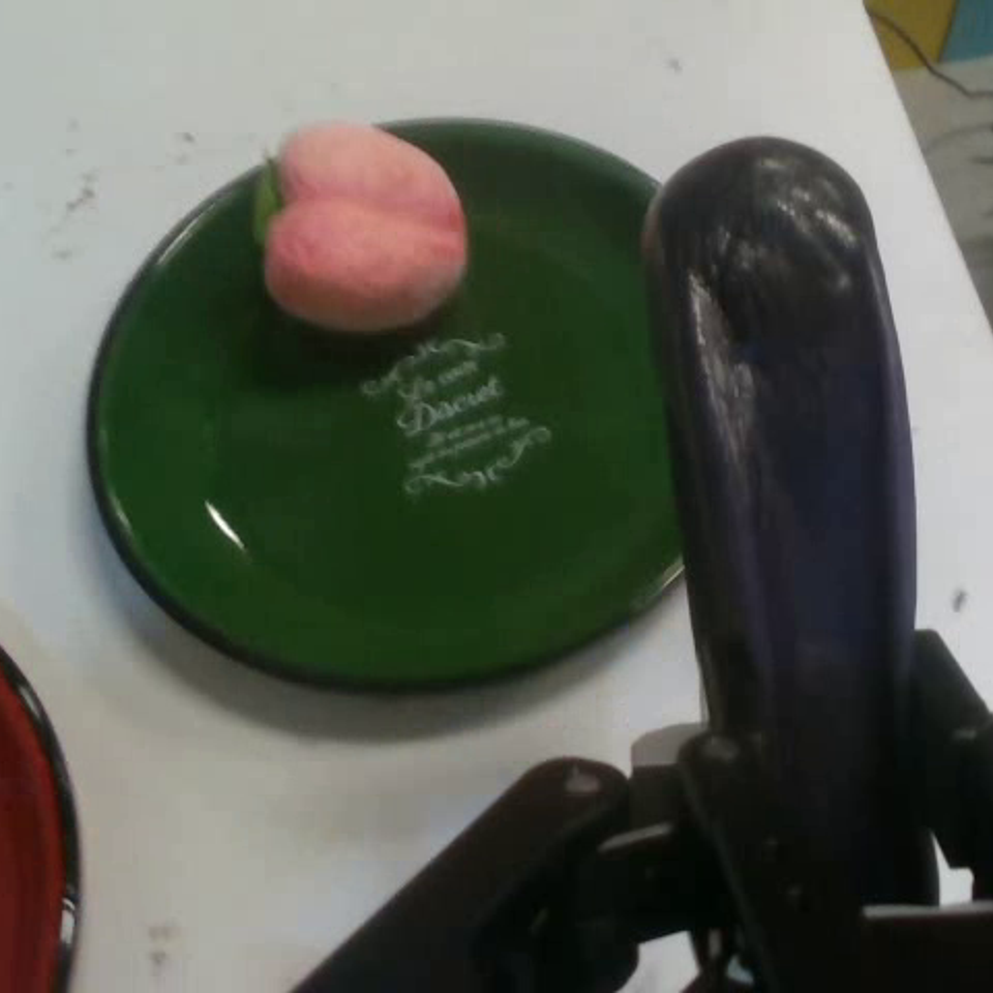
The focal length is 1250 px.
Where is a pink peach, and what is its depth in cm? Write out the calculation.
Location: (365, 226)
Edges: (365, 125), (365, 332)
Size in the image = 332 - 125 = 207 px
Physical size ≈ 7.1 cm
Depth = focal length · physical size / size in the image = 1250 · 7.1 / 207 = 42.9 cm
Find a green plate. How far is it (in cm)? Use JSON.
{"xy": [377, 559], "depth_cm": 40.8}
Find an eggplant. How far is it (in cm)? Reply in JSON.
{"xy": [787, 474], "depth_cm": 17.4}
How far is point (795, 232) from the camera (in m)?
0.178
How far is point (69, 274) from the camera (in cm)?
46.6
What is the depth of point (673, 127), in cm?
50.4
